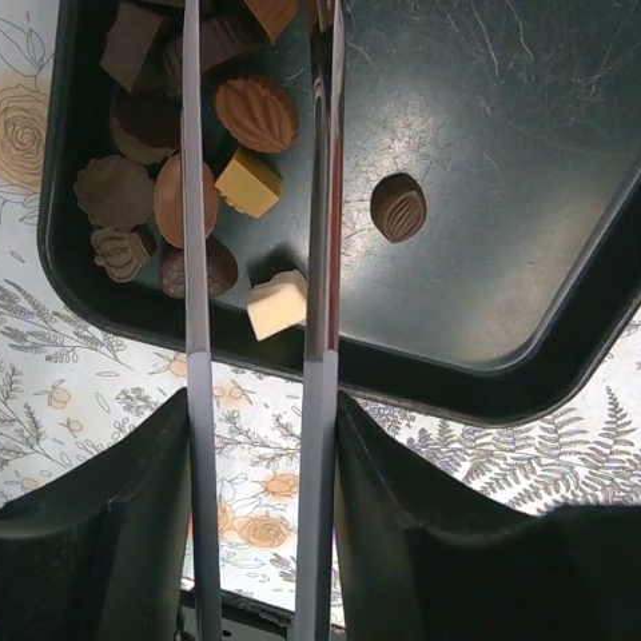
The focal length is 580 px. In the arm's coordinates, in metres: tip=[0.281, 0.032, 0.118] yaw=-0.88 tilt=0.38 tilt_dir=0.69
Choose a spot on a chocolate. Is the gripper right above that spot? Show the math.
Chocolate: pixel (397, 194)
Spot straight below the gripper: (268, 246)
Error right in the image ≈ 0.051 m
Error up in the image ≈ 0.027 m
Image right, in the arm's axes = (cos(yaw), sin(yaw)) = (cos(-0.88), sin(-0.88)) = (0.637, -0.771)
Image up, in the arm's axes = (-sin(yaw), cos(yaw)) = (0.771, 0.637)
Move = error right · image right + error up · image up = 0.051 · (0.637, -0.771) + 0.027 · (0.771, 0.637) = (0.053, -0.022) m
Goal = tip + move = (0.281, 0.032) + (0.053, -0.022) = (0.334, 0.010) m
Distance to move = √(0.053² + (-0.022)²) = 0.057 m
Lined up (within 0.02 m)? 0.057 ≥ 0.02, so no
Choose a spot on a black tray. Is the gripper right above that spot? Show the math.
Black tray: pixel (570, 114)
Spot straight below the gripper: (268, 246)
Error right in the image ≈ 0.116 m
Error up in the image ≈ 0.056 m
Image right, in the arm's axes = (cos(yaw), sin(yaw)) = (cos(-0.88), sin(-0.88)) = (0.637, -0.771)
Image up, in the arm's axes = (-sin(yaw), cos(yaw)) = (0.771, 0.637)
Move = error right · image right + error up · image up = 0.116 · (0.637, -0.771) + 0.056 · (0.771, 0.637) = (0.117, -0.054) m
Goal = tip + move = (0.281, 0.032) + (0.117, -0.054) = (0.398, -0.022) m
Distance to move = √(0.117² + (-0.054)²) = 0.129 m
Lined up (within 0.02 m)? 0.129 ≥ 0.02, so no
